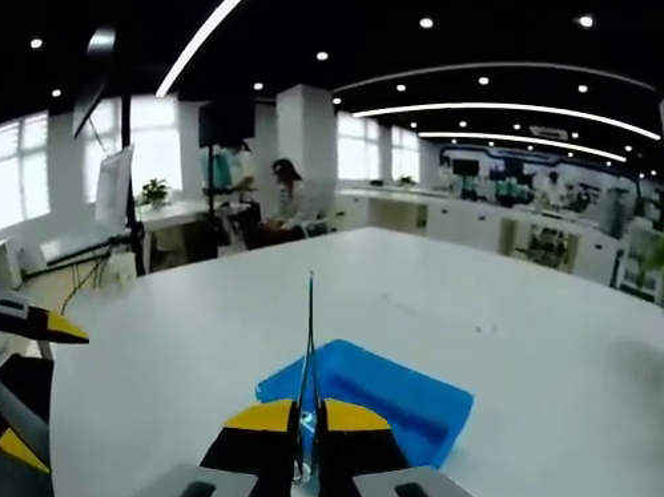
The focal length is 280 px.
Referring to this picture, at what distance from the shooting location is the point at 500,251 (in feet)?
7.75

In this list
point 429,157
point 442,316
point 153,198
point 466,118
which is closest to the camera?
point 442,316

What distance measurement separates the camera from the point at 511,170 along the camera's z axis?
174.91 inches

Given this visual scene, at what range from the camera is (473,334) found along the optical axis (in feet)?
1.31

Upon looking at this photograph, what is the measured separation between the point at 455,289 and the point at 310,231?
6.022 ft

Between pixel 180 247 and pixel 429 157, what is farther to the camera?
pixel 429 157

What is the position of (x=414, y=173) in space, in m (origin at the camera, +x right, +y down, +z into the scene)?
(1.781, -1.614, 5.726)

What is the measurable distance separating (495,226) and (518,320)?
213.6 cm

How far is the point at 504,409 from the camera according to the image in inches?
9.29

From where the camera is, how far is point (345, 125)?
528.3 centimetres

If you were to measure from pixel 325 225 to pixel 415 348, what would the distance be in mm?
2127

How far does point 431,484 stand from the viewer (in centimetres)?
4.5

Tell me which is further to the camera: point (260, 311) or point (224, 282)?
point (224, 282)

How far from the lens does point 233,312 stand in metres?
0.46

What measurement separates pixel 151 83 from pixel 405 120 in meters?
4.90

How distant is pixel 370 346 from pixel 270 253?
1.711 feet

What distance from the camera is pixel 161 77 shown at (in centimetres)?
298.2

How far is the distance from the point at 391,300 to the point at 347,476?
1.589 ft

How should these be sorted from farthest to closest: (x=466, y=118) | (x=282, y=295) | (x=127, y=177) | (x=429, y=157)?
(x=429, y=157), (x=466, y=118), (x=127, y=177), (x=282, y=295)

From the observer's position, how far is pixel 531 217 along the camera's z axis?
89.66 inches

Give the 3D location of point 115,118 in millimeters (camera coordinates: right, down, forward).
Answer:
(-3195, -2062, 2989)

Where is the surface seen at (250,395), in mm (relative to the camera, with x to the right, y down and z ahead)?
(-88, 163, 273)
